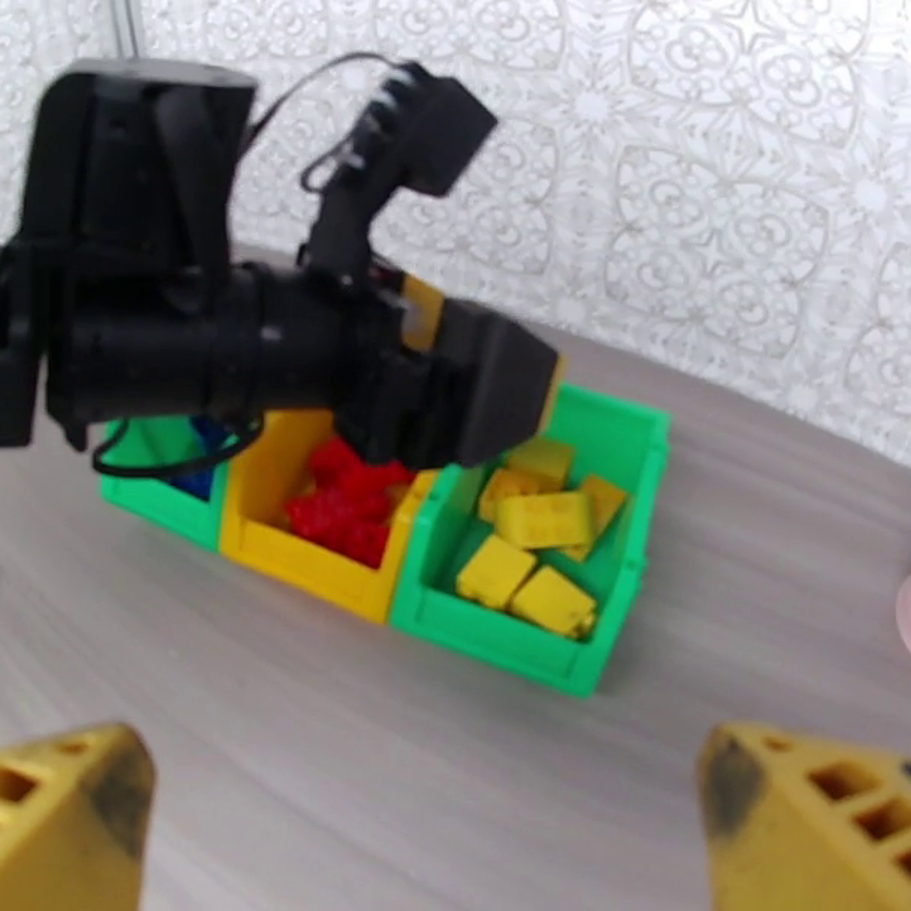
- Measuring sideways from the yellow bin located at <268, 472>, which edge of the frame, right or left, could a ruler reach only in the longest distance?
- right
- If the green bin located at <618, 438> swapped spots with whatever lies at the centre of the frame, would the centre item head left or right?
- right
